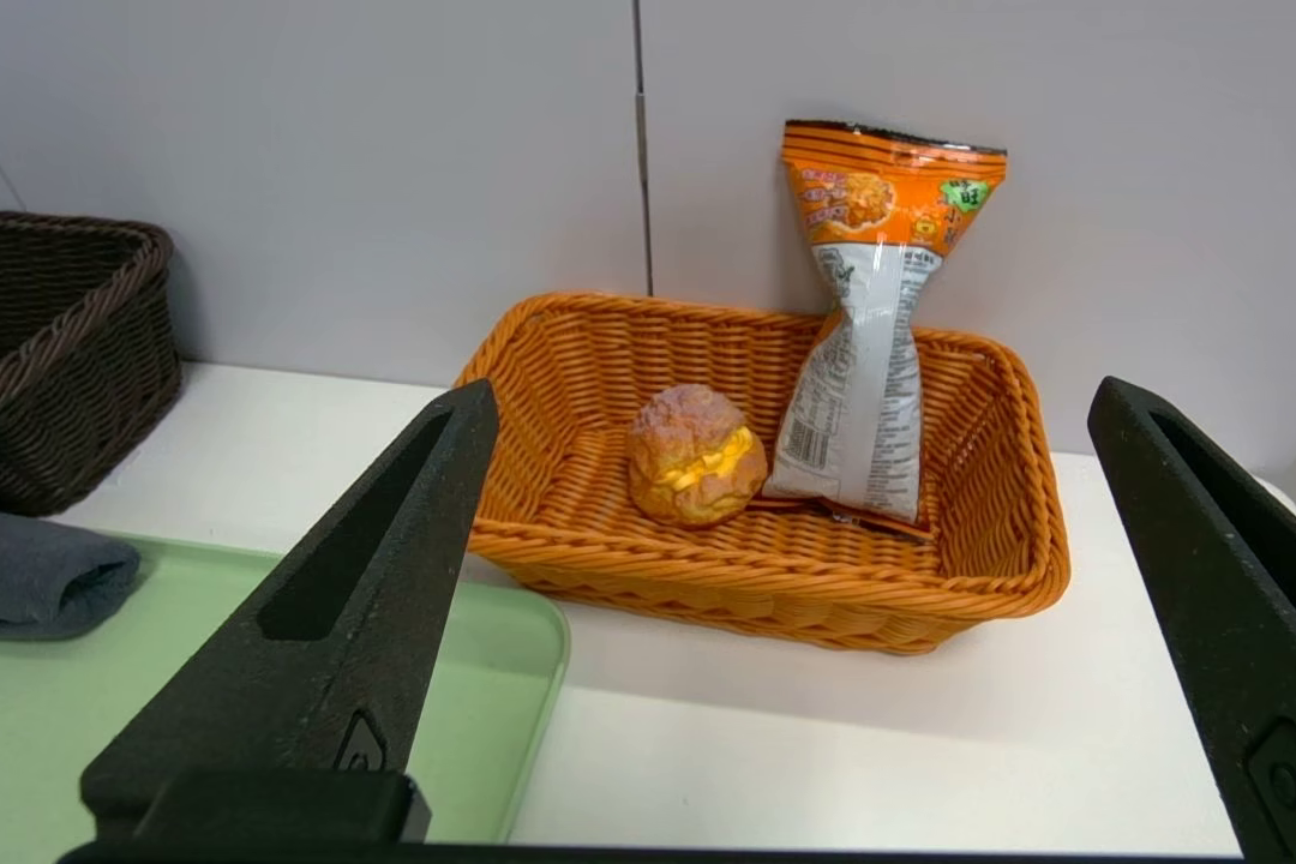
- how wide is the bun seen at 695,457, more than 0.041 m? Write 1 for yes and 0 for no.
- 1
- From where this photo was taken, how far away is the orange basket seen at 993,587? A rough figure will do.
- 0.31 m
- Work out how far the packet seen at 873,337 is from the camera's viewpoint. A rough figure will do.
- 0.37 m
